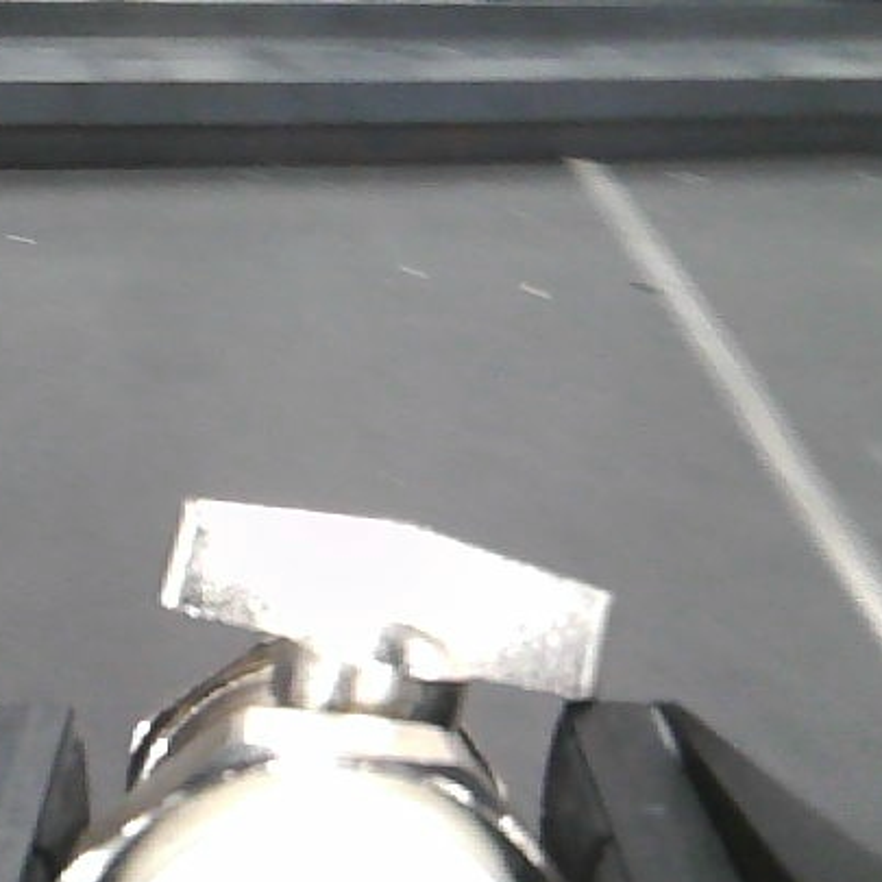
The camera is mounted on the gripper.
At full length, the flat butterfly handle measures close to 1.8 inches.
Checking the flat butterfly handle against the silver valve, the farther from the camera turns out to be the flat butterfly handle.
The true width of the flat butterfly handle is 0.6 inches.
